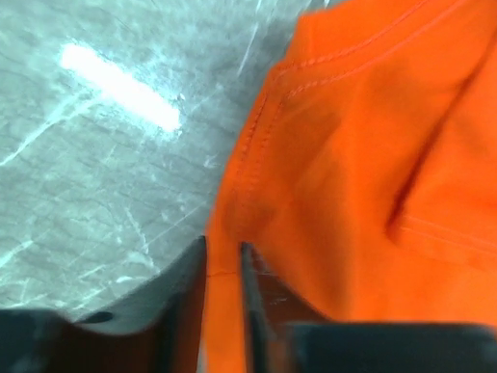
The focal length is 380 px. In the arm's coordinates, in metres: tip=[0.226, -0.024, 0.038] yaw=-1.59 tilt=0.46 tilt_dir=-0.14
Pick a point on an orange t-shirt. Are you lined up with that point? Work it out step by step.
Orange t-shirt: pixel (386, 177)
Where the gripper would land: (222, 216)
Offset right in the image: about 0.074 m
Offset up in the image: about 0.018 m
Image right, in the arm's axes = (cos(yaw), sin(yaw)) = (cos(-1.59), sin(-1.59)) = (-0.019, -1.000)
Image up, in the arm's axes = (-sin(yaw), cos(yaw)) = (1.000, -0.019)
Move = offset right * image right + offset up * image up = 0.074 * (-0.019, -1.000) + 0.018 * (1.000, -0.019) = (0.017, -0.074) m
Target = tip + move = (0.226, -0.024) + (0.017, -0.074) = (0.243, -0.098) m
Length of the move = sqrt(0.017^2 + (-0.074)^2) = 0.076 m
Lined up (within 0.02 m)? 0.076 >= 0.02, so no
